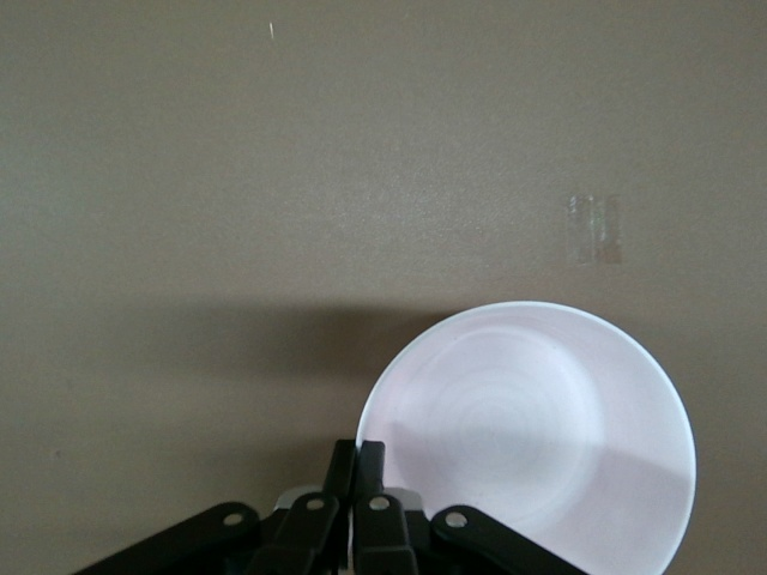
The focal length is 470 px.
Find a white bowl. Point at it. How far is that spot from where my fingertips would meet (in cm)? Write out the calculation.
Where the fingertips would meet: at (358, 468), depth ≈ 16.4 cm
White bowl: at (525, 412), depth ≈ 19.7 cm
Ahead = object depth - fingertip depth = 19.7 - 16.4 = 3.3 cm
Right of the fingertips ≈ 6.9 cm
Down from the fingertips ≈ -1.1 cm
Distance = √(ahead² + right² + down²) = √(3.3² + 6.9² + (-1.1)²) = 7.7 cm
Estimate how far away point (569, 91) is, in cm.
19.1
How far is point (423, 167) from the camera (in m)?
0.194
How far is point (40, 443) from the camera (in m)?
0.204
